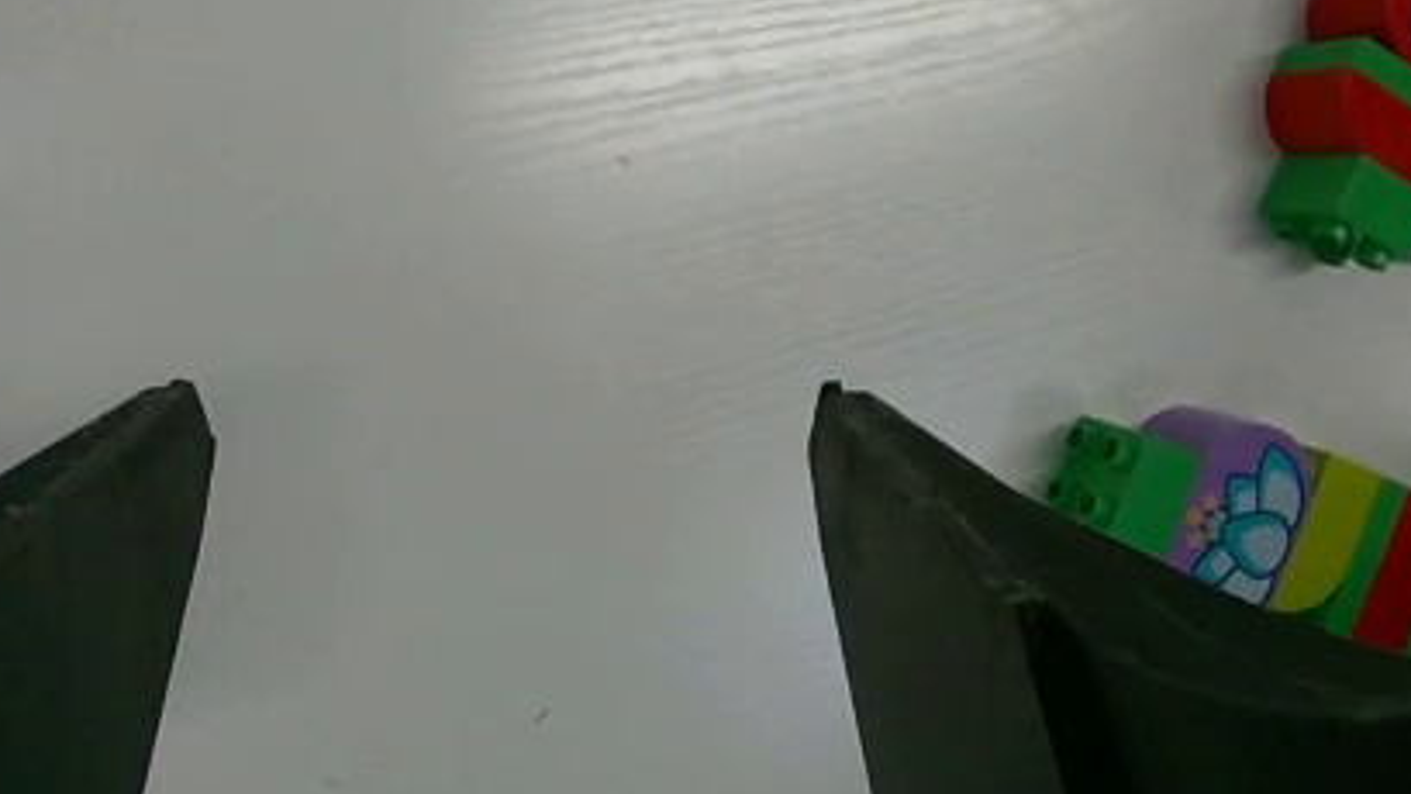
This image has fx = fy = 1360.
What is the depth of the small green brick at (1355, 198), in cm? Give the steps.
True size: about 3.1 cm
Opposite edges: (1325, 261), (1374, 162)
Size in the image = sqrt((1374 - 1325)^2 + (261 - 162)^2) = 110 px
Distance from the camera = focal length * true size / size in the image = 1360 * 3.1 / 110 = 38.3 cm
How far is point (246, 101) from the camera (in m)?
0.343
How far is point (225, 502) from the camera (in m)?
0.347
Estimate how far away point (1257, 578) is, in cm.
37.5
